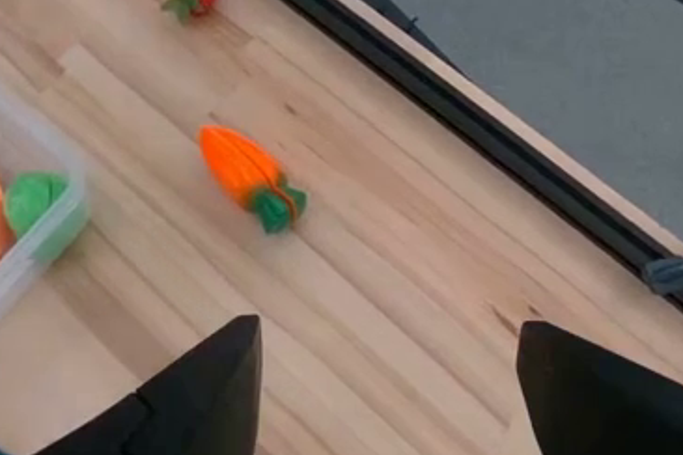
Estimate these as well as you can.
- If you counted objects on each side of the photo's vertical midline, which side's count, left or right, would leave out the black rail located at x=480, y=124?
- Left
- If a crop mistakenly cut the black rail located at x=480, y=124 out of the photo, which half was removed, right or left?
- Right
